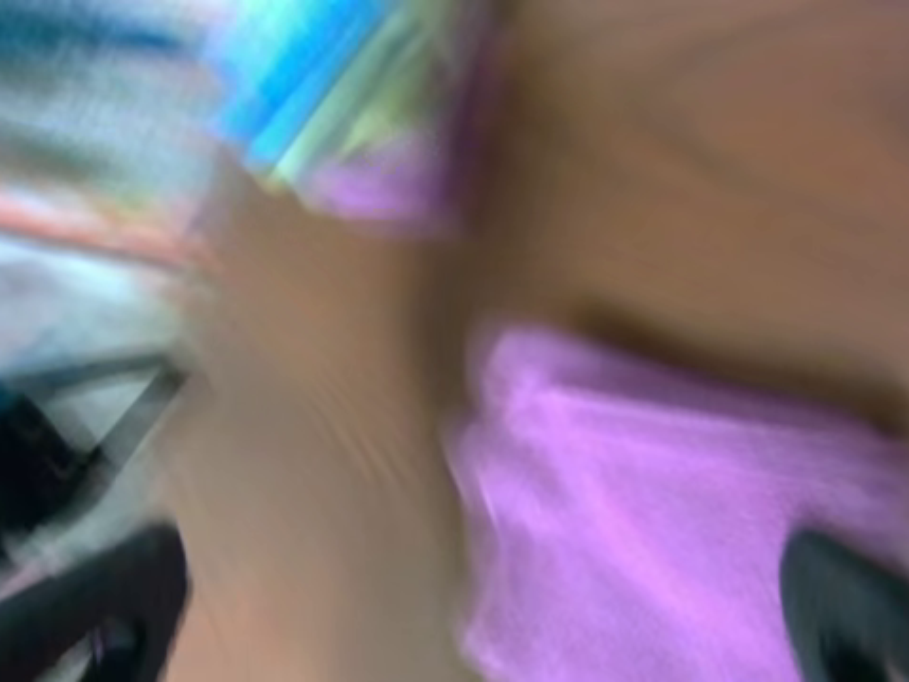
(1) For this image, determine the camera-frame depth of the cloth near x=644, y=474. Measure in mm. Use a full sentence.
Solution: The camera sees the cloth near x=644, y=474 at a depth of 215 mm.
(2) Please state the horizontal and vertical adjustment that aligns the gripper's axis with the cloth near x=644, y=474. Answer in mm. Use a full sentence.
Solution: In the end effector's frame, pointing the fingers straight at the cloth near x=644, y=474 calls for a shift of 59 mm right and 62 mm down.
